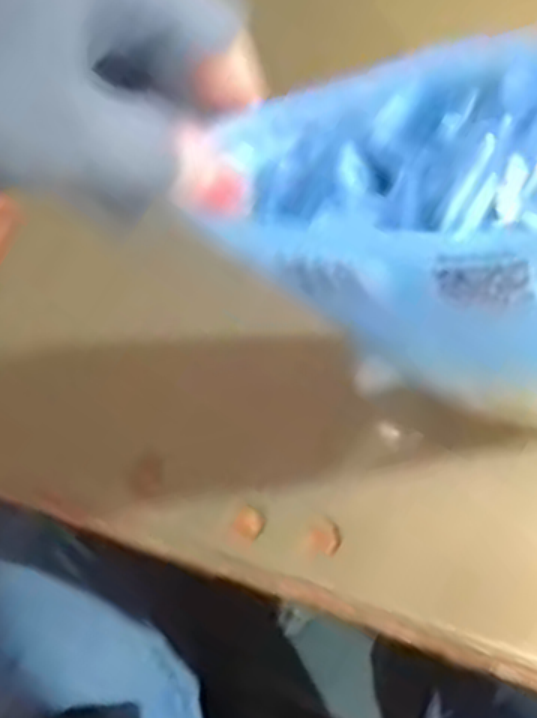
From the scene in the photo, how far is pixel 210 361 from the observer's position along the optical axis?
0.509 m

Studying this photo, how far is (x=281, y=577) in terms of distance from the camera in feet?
1.627

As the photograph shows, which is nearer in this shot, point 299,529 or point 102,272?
point 299,529

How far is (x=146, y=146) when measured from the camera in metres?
0.267

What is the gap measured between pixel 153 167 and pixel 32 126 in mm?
37

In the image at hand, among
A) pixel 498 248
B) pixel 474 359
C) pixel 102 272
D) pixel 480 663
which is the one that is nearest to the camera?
pixel 498 248

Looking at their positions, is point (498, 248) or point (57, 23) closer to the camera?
point (57, 23)

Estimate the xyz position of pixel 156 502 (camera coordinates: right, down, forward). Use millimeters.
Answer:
(-49, 62, 501)

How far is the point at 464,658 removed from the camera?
485mm

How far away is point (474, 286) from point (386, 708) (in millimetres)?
716

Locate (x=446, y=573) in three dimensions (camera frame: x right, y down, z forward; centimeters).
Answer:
(7.6, 9.2, 49.8)

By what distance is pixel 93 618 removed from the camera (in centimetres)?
55.7

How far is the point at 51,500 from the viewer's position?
0.501 m

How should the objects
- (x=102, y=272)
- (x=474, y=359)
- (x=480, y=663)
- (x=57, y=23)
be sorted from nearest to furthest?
(x=57, y=23) < (x=474, y=359) < (x=480, y=663) < (x=102, y=272)

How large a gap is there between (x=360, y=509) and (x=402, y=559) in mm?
27

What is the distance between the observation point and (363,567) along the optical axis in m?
0.496

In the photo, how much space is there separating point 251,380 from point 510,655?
0.523ft

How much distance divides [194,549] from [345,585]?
0.219 feet

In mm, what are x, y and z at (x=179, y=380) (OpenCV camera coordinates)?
(-40, 9, 509)

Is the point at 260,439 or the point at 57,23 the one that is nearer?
the point at 57,23

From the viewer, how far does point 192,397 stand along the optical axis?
50.7 cm

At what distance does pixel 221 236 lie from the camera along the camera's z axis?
0.289 meters

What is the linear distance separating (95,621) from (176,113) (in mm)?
341
